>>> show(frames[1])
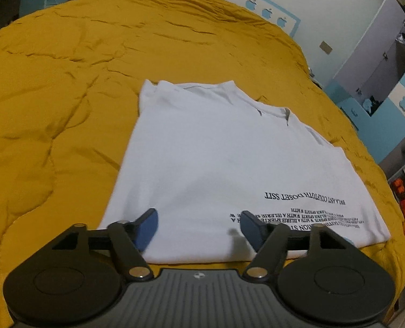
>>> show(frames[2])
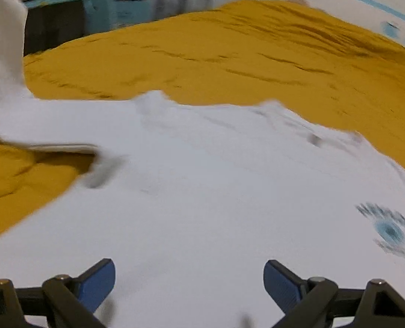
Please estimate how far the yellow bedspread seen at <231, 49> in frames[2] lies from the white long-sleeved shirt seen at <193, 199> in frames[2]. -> About 77.3cm
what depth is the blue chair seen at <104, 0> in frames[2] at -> About 113.1cm
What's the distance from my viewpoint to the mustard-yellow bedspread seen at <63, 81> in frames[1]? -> About 25.4cm
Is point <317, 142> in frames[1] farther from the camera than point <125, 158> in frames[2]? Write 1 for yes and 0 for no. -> 1
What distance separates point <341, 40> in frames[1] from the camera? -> About 158.8cm
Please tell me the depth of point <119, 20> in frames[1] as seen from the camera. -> About 56.3cm
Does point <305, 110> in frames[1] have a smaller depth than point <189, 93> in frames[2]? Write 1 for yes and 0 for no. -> 0
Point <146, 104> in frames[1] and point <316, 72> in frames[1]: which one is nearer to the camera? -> Point <146, 104> in frames[1]
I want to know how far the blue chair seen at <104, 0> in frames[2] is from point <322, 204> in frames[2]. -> About 134.2cm
